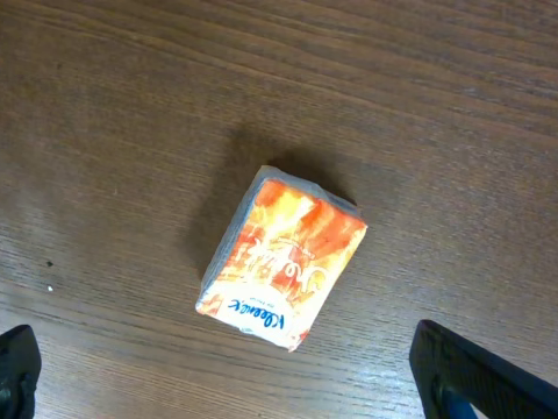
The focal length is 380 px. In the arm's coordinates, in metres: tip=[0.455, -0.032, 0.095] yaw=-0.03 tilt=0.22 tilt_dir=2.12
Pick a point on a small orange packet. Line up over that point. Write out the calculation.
Small orange packet: at (294, 233)
Spot straight below the gripper: (246, 240)
Offset right in the picture ≈ 0.021 m
Offset up in the picture ≈ 0.004 m
Picture right, in the arm's axes = (cos(yaw), sin(yaw)) = (cos(-0.03), sin(-0.03)) = (1.000, -0.030)
Picture up, in the arm's axes = (-sin(yaw), cos(yaw)) = (0.030, 1.000)
Move = offset right × picture right + offset up × picture up = 0.021 × (1.000, -0.030) + 0.004 × (0.030, 1.000) = (0.021, 0.003) m
New position = tip + move = (0.455, -0.032) + (0.021, 0.003) = (0.476, -0.029) m
Distance to move = √(0.021² + 0.003²) = 0.021 m
Already lined up (within 0.02 m)? 0.021 ≥ 0.02, so no
